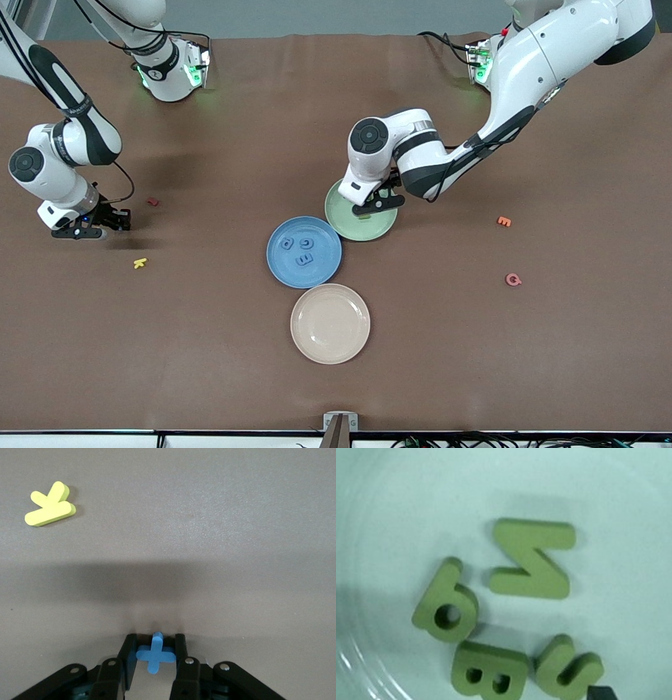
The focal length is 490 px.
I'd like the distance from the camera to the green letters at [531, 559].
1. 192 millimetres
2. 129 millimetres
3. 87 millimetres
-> 1
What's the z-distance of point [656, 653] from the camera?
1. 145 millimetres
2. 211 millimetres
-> 2
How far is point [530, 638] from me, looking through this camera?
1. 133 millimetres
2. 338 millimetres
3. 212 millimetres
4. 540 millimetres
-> 3
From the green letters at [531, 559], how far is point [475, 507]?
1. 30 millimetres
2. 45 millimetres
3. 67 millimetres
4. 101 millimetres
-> 1
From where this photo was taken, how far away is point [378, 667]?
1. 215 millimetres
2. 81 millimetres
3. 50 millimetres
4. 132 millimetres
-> 1
